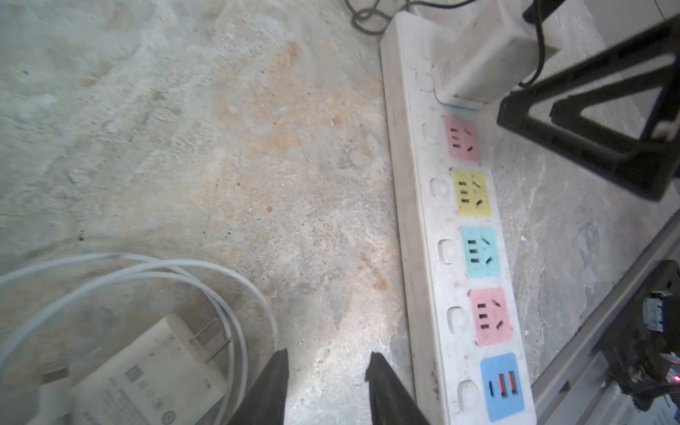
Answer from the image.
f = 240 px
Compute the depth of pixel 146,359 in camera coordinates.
10.5 cm
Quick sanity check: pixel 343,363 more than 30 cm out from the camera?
no
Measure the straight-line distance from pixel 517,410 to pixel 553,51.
22.2 cm
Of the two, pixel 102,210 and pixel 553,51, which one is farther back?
pixel 553,51
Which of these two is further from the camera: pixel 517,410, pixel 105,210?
pixel 517,410
